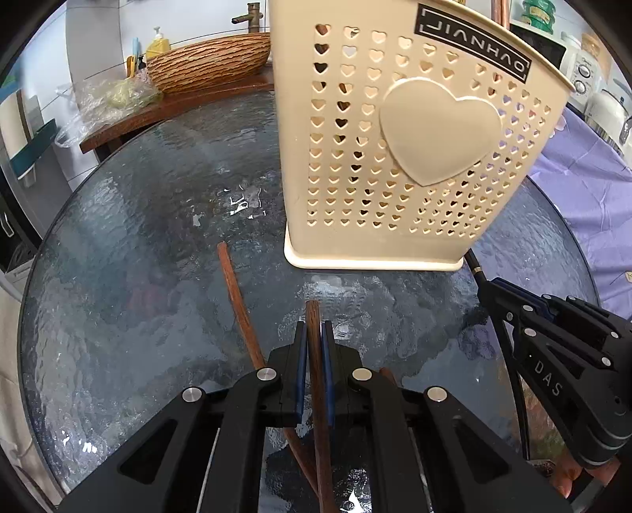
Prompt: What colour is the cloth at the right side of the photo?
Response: The cloth at the right is light purple.

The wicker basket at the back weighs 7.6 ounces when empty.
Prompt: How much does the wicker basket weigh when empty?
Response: 7.6 ounces

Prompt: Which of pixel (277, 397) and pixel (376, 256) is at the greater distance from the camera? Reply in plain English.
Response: Pixel (376, 256) lies farther out.

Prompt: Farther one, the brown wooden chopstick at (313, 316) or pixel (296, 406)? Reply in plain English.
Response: I'd go with the brown wooden chopstick at (313, 316).

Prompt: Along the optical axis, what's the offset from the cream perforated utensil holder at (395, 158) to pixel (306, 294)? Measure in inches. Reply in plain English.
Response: Looks like 2.3 inches.

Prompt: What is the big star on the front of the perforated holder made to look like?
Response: The big shape on the front of the holder is a heart, not a star.

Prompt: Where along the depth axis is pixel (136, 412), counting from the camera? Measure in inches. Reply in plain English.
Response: I'd estimate 3.7 inches.

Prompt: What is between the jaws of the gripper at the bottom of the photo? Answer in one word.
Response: Chopstick

